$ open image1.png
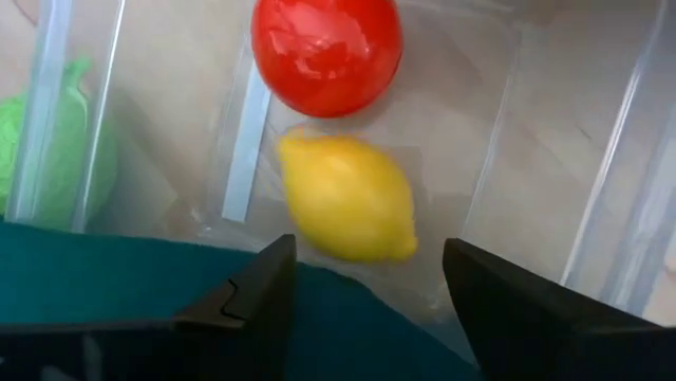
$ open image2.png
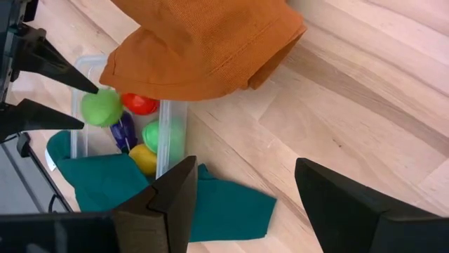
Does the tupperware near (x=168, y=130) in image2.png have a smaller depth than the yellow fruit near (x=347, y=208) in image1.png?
No

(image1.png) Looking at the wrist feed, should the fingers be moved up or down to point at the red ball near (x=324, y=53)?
Up

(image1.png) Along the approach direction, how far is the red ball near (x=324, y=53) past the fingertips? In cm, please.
2.4 cm

